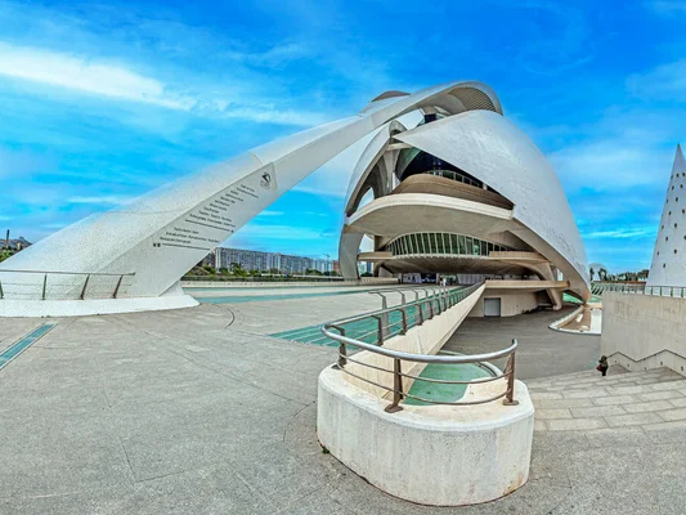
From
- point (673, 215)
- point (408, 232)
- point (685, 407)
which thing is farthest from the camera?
point (408, 232)

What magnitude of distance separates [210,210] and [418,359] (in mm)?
10515

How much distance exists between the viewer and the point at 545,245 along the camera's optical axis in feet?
98.1

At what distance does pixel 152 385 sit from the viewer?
13.5 ft

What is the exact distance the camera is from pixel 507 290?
32.8 m

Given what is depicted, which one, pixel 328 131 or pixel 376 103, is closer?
pixel 328 131

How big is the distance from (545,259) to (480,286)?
12126 millimetres

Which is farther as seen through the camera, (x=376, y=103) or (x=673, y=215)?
(x=376, y=103)

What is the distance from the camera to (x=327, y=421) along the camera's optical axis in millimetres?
2792

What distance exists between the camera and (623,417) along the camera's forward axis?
355 cm

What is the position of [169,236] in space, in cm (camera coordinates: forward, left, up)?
(1081, 466, 57)

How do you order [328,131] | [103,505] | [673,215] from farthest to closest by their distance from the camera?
[673,215], [328,131], [103,505]

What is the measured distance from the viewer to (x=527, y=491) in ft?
7.77

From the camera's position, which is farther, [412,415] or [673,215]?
[673,215]

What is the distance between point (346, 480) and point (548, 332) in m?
23.4

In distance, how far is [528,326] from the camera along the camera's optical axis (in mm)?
25532

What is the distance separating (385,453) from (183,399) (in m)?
2.20

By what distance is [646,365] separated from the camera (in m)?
13.0

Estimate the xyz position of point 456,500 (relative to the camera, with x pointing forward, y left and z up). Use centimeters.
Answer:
(224, -64, -137)

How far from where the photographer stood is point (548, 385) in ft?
28.4

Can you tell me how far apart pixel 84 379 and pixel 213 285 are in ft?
55.4

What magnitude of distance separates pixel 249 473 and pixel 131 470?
721 mm

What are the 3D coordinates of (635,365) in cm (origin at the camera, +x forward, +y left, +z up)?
(1382, -1029, -378)
